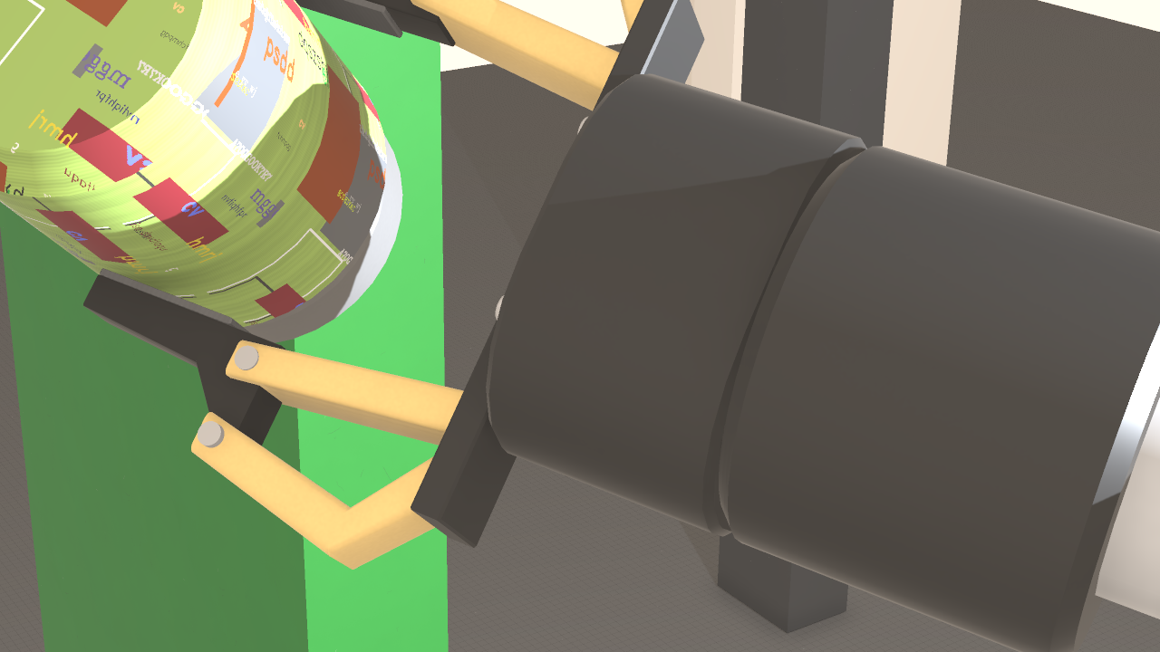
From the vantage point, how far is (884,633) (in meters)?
2.587

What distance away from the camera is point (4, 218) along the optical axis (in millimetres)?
1661

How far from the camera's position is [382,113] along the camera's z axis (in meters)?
1.186

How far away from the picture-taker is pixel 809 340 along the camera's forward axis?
0.294 meters

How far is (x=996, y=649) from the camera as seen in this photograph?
8.377 feet

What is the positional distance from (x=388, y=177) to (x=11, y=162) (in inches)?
3.77

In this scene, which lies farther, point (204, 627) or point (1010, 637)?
point (204, 627)

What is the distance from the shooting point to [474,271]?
3.828m

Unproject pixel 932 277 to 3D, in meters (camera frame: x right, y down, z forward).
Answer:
(0.053, -0.007, 0.292)

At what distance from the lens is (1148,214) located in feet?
13.822

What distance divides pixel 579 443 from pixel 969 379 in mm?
68

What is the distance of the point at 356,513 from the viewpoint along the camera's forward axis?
0.332m

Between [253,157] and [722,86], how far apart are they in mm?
3090

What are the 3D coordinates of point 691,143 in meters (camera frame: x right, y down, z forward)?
(0.018, -0.030, 0.318)

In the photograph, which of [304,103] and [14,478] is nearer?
[304,103]

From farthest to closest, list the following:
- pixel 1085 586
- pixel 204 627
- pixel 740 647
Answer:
pixel 740 647 > pixel 204 627 > pixel 1085 586

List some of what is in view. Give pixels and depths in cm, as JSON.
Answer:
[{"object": "jar", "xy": [198, 153], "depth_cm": 32.9}]

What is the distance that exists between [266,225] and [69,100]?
0.048 meters
